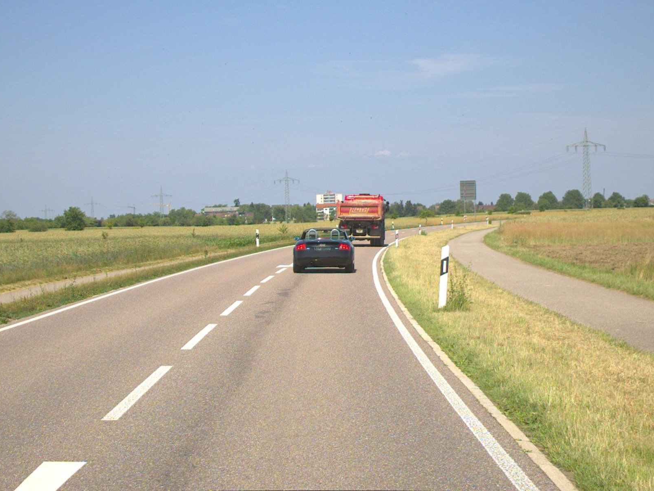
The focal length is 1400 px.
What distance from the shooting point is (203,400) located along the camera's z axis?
38.8 ft

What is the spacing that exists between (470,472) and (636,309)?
19483 mm

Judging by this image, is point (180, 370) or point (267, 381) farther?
point (180, 370)

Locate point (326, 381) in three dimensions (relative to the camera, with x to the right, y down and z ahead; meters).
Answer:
(-0.01, 1.28, 13.23)

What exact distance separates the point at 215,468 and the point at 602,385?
5.15m

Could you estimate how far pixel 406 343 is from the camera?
57.4ft

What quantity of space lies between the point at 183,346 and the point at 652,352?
6.18 meters

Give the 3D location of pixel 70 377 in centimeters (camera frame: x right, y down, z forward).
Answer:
(-248, 127, 1356)

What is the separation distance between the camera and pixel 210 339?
17.7 m

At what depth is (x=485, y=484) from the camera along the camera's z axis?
8.16 metres

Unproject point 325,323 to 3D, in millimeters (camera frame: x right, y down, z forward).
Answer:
(-18, 1137, 20601)

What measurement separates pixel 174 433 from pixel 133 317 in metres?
11.8

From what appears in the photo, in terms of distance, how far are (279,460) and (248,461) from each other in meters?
0.21

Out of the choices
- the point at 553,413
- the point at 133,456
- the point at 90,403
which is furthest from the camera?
the point at 90,403

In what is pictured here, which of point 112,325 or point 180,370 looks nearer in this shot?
point 180,370

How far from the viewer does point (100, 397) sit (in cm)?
1198

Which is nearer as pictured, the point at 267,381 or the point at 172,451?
the point at 172,451

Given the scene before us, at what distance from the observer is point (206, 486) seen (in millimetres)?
8028

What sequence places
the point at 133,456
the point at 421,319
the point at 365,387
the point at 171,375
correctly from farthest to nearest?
the point at 421,319 > the point at 171,375 > the point at 365,387 > the point at 133,456

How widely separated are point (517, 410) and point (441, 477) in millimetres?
3132

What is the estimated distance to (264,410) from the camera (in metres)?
11.2

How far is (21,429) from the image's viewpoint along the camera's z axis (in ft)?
33.5

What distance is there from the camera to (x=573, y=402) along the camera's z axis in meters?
11.2
